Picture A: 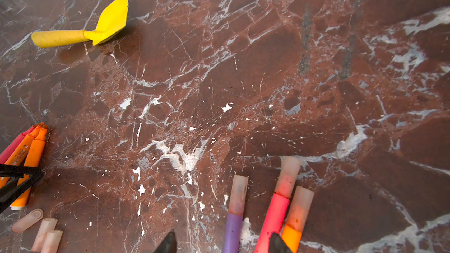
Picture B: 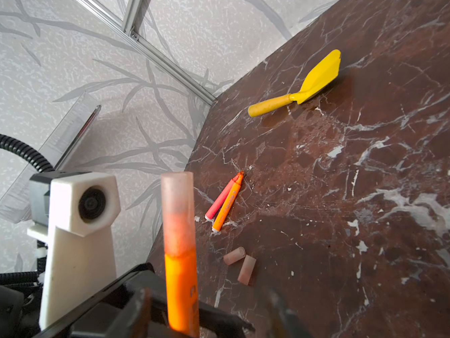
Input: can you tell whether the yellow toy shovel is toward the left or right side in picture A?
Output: left
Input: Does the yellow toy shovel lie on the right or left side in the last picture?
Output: right
